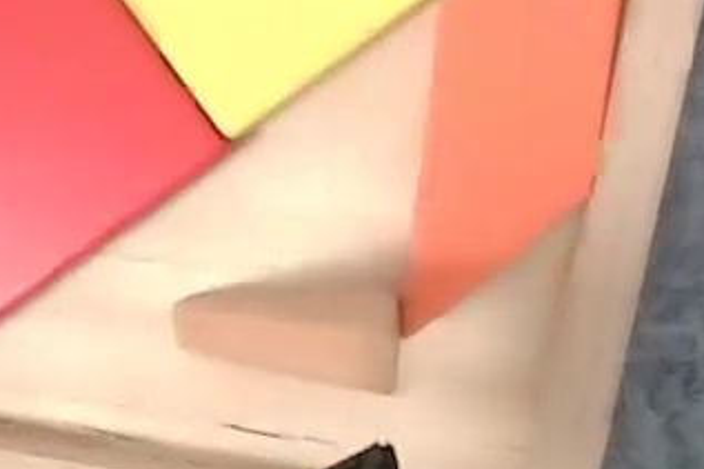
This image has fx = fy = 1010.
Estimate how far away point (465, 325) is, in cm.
15.9
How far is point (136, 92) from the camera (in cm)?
14.4
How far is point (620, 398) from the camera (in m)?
0.163
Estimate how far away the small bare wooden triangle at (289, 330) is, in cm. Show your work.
Real span ≈ 3.5 cm
Endpoints: (174, 330), (398, 330)
Span in the image = 398 - 174 = 224 px
Distance from the camera = focal length × real span / span in the image = 1010 × 3.5 / 224 = 15.8 cm
